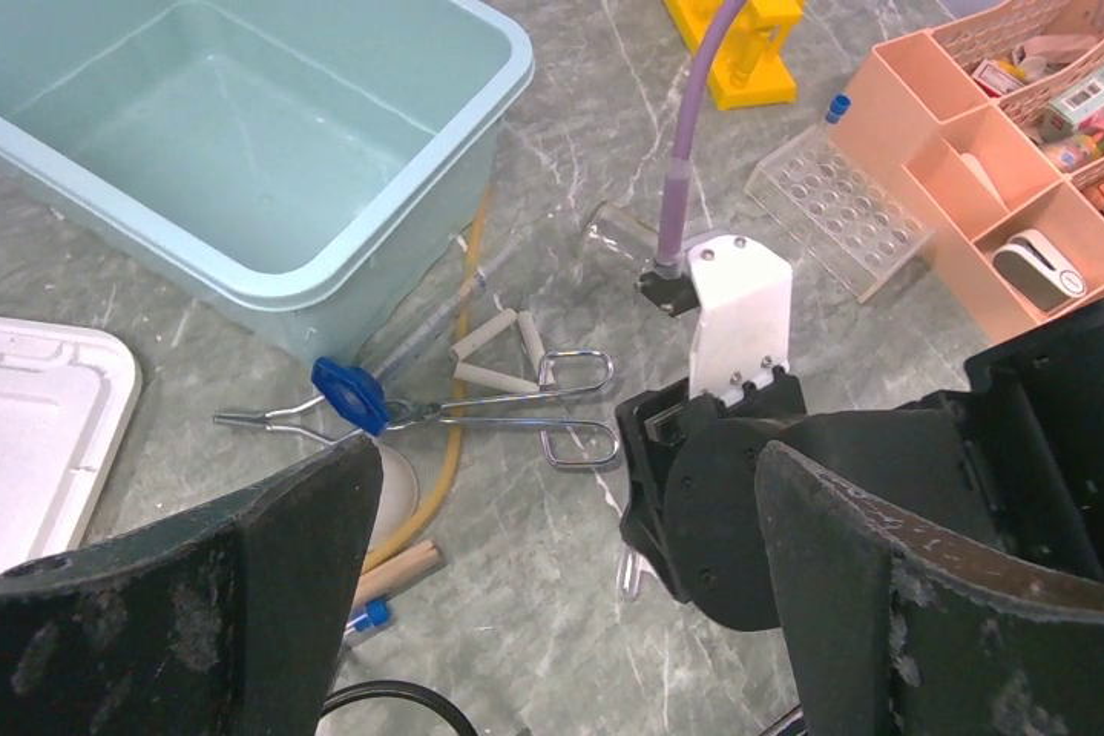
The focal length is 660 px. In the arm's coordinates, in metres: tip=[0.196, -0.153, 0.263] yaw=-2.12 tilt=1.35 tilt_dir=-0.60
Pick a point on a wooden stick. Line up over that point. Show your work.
Wooden stick: at (416, 560)
Going straight down, the gripper lands at: (492, 597)
Gap right in the image ≈ -0.044 m
Gap up in the image ≈ 0.016 m
Image right, in the arm's axes = (cos(yaw), sin(yaw)) = (cos(-2.12), sin(-2.12)) = (-0.522, -0.853)
Image up, in the arm's axes = (-sin(yaw), cos(yaw)) = (0.853, -0.522)
Move = gap right × image right + gap up × image up = -0.044 × (-0.522, -0.853) + 0.016 × (0.853, -0.522) = (0.037, 0.029) m
Goal = tip + move = (0.196, -0.153) + (0.037, 0.029) = (0.233, -0.124) m
Length of the move = √(0.037² + 0.029²) = 0.047 m
Lined up to begin with (within 0.02 m)? 0.047 ≥ 0.02, so no
